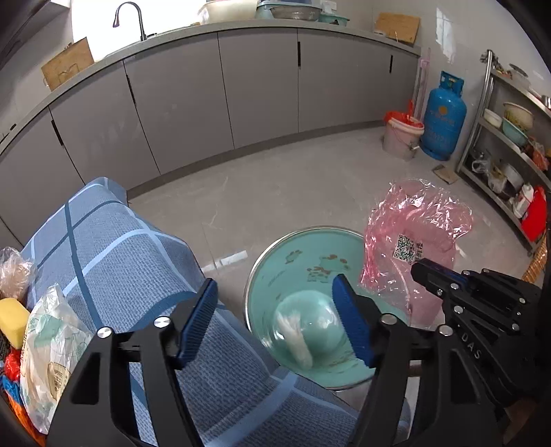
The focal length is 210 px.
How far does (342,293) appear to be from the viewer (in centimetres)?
10.0

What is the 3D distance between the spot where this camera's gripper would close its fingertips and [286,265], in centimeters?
21.4

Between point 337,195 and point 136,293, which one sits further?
point 337,195

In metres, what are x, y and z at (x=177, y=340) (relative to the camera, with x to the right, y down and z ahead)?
(-0.035, 0.041, 0.063)

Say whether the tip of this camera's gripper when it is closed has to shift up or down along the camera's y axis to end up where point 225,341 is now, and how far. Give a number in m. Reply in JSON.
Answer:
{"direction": "down", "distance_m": 0.049}

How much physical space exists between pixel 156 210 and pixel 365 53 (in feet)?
5.161

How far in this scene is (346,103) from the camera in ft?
3.932

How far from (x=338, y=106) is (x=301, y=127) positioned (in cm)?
30.4

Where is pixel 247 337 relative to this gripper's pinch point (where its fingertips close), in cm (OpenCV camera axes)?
(-2.2, 6.1, 3.5)

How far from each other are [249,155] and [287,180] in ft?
1.057

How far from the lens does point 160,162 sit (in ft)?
3.147

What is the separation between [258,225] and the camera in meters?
0.870

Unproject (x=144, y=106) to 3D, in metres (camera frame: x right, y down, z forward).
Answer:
(-0.583, -0.540, 0.722)

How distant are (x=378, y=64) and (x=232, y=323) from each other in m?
1.672

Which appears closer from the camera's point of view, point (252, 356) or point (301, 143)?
point (252, 356)

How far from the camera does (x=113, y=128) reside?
27.75 inches

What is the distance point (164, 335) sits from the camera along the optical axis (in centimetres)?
6.4

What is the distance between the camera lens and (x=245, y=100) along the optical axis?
939 millimetres

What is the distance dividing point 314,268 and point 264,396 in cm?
29.8

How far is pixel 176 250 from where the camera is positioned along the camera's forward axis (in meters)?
0.220

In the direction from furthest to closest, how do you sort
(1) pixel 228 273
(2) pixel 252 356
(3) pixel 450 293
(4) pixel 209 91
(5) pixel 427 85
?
1. (5) pixel 427 85
2. (4) pixel 209 91
3. (1) pixel 228 273
4. (2) pixel 252 356
5. (3) pixel 450 293

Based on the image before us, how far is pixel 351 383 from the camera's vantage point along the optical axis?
0.185 meters

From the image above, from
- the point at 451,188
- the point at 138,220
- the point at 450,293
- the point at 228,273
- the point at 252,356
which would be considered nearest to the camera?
the point at 450,293

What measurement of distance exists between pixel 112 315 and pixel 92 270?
68 mm

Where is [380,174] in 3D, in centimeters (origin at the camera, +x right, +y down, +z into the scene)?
(60.0, -28.9, 106.6)

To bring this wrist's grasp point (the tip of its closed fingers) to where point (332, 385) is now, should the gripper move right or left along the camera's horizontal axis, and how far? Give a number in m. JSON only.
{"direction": "right", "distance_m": 0.070}

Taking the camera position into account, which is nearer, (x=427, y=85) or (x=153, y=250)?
(x=153, y=250)
